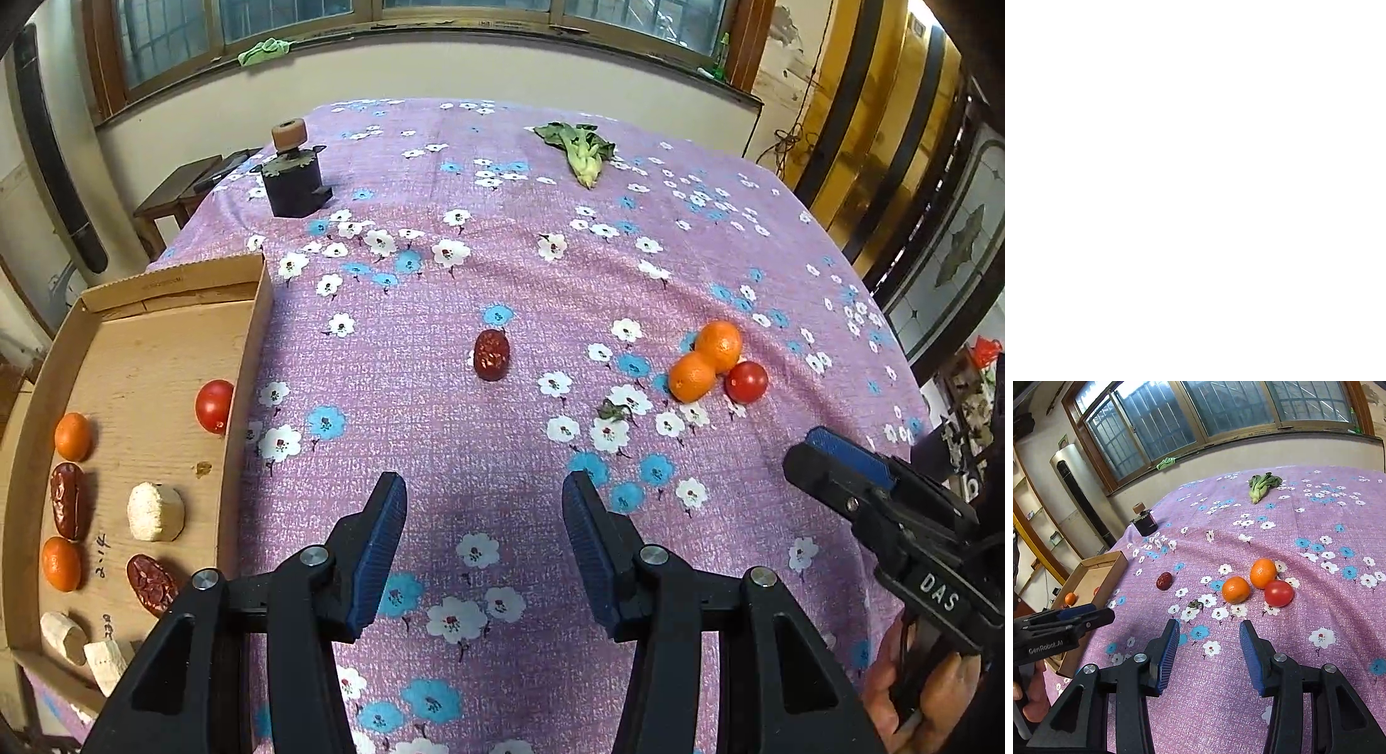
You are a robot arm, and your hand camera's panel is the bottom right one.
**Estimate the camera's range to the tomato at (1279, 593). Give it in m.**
0.169 m.

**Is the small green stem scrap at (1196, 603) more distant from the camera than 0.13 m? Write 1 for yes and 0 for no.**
1

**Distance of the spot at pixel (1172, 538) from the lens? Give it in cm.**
Somewhere near 36.0 cm.

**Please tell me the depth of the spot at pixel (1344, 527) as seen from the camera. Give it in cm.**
I'd estimate 21.8 cm.

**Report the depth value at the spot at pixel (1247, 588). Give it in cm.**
Roughly 19.4 cm.

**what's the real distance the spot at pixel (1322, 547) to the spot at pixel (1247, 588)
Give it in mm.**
Estimated: 136 mm.

